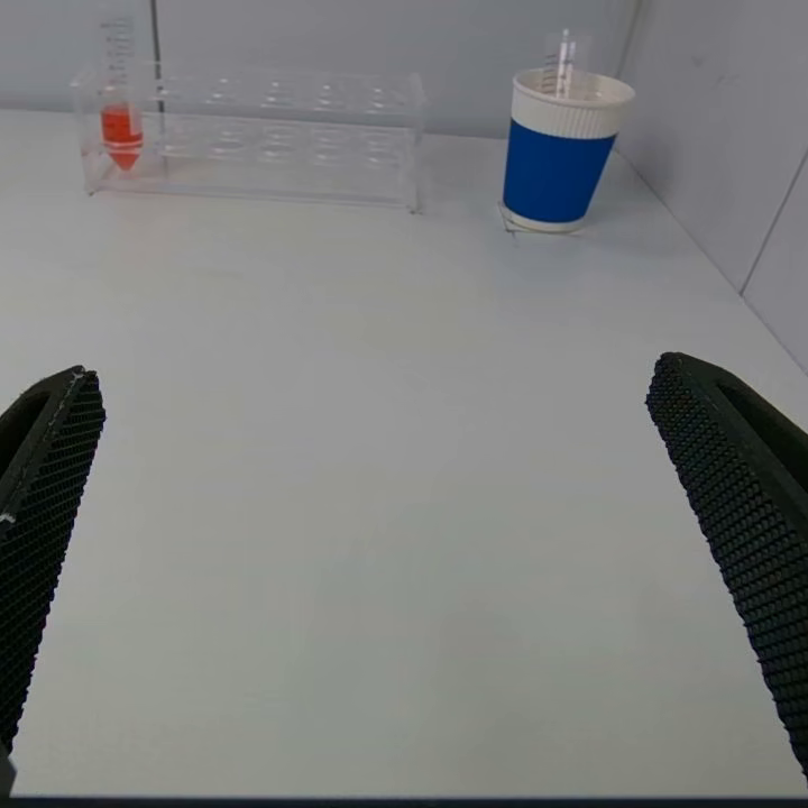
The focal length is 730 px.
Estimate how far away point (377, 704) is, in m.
0.23
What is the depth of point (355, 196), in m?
0.53
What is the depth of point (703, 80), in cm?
50.9
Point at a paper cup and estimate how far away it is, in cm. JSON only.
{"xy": [561, 127], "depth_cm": 45.1}
